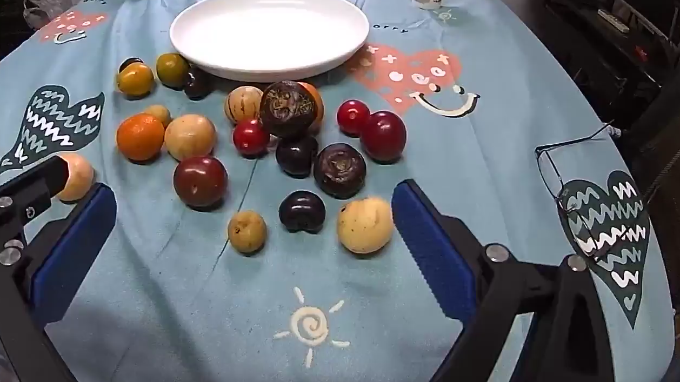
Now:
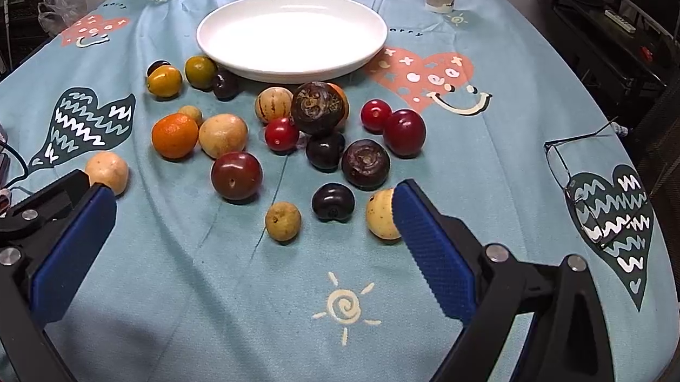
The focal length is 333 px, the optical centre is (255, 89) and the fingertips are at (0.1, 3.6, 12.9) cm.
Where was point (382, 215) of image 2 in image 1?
[353, 228]
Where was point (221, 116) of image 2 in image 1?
[188, 117]
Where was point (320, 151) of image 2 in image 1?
[290, 155]
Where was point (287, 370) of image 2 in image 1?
out of view
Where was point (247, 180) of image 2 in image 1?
[210, 186]
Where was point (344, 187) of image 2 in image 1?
[314, 195]
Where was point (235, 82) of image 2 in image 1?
[206, 80]
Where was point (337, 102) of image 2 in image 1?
[308, 104]
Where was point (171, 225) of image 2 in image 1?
[130, 233]
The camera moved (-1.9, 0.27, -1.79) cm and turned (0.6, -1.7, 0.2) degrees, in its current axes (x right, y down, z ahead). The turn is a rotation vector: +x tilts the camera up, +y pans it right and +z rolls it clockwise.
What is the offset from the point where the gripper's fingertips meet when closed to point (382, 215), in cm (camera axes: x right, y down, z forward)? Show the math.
Same point in image 1: (353, 228)
Lens distortion: large, but it mostly cancels out here
Without the rotation = (353, 228) rotated by (-0.6, 1.7, -0.2) degrees = (365, 233)
Disparity in y = 233 - 215 = 18 px
Pixels from centre = 233 - 89 = 144 px
Depth = (focal length × move down - pixels from centre × move ahead) / disparity = (333 × 0.27 - 144 × (-1.79)) / 18 = (89.91 - (-257.76)) / 18 = 347.67 / 18 = 19.3 cm
Right of the camera ≈ 8.2 cm
Down from the camera ≈ 8.2 cm
From the fingertips = (right, down, depth) - fingertips = (8.2, 8.2, 19.3) - (0.1, 3.6, 12.9) = (8.1, 4.6, 6.4) cm
Between the fingers? no
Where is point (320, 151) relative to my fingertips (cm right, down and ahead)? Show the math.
Same point in image 1: (290, 155)
Lens distortion: small
Without the rotation = (290, 155) rotated by (-0.6, 1.7, -0.2) degrees = (300, 159)
Disparity in x = 300 - 320 = -20 px
Pixels from centre = 300 - 255 = 45 px
Depth = (focal length × move right - pixels from centre × move ahead) / disparity = (333 × (-1.9) - 45 × (-1.79)) / (-20) = (-632.7 - (-80.55)) / (-20) = -552.15 / (-20) = 27.6 cm
Right of the camera = (x - centre x) × depth / focal length = (320 - 255) × 27.6 / 333 = 5.4 cm
Down from the camera = (y - centre y) × depth / focal length = (151 - 89) × 27.6 / 333 = 5.1 cm
From the fingertips = (right, down, depth) - fingertips = (5.4, 5.1, 27.6) - (0.1, 3.6, 12.9) = (5.3, 1.5, 14.7) cm
Between the fingers? no
